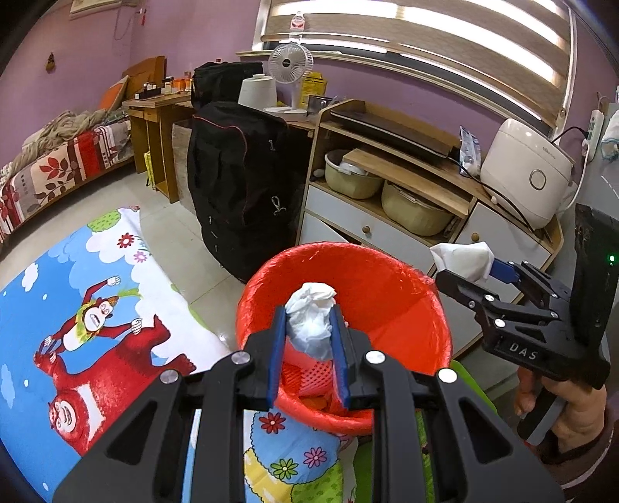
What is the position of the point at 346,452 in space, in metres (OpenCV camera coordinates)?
(0.044, 0.227, 0.202)

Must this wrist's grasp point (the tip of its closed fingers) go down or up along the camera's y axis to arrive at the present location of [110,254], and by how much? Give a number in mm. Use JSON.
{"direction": "up", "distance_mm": 36}

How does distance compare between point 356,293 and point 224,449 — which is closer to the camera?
point 224,449

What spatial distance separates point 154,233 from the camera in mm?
1214

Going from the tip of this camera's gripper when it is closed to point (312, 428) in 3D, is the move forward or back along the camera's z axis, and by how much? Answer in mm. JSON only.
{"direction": "forward", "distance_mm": 64}

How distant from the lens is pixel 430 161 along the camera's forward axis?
1.810 ft

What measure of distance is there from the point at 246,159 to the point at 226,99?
407mm

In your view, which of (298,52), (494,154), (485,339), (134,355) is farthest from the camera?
(298,52)

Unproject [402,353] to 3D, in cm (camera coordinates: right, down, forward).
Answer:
(14.8, 15.5, 33.2)

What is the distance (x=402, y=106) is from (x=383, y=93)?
0.289 feet

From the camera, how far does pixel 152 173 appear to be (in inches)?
55.42

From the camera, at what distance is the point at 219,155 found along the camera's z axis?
69.4cm

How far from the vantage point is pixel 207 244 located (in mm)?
1100

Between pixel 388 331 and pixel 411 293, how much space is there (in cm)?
9.5

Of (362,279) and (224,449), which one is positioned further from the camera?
(362,279)

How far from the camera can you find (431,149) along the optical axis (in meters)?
0.497

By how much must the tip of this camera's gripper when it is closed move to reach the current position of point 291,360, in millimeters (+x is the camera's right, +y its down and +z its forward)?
(-27, 136, 225)

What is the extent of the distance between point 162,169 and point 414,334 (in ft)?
5.854

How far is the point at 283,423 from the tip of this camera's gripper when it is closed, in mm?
150

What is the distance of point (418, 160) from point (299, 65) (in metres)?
0.508

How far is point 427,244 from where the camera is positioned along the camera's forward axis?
62.7 cm

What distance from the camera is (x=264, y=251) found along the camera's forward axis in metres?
0.921

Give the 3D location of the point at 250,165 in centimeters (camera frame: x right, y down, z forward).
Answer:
(-17.5, -27.0, 67.7)

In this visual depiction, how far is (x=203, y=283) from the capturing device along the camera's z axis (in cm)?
104.0

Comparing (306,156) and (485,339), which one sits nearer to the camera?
(485,339)

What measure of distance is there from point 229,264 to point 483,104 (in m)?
1.185

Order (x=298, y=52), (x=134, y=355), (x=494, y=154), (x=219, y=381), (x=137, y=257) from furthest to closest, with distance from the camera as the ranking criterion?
(x=298, y=52), (x=494, y=154), (x=137, y=257), (x=134, y=355), (x=219, y=381)
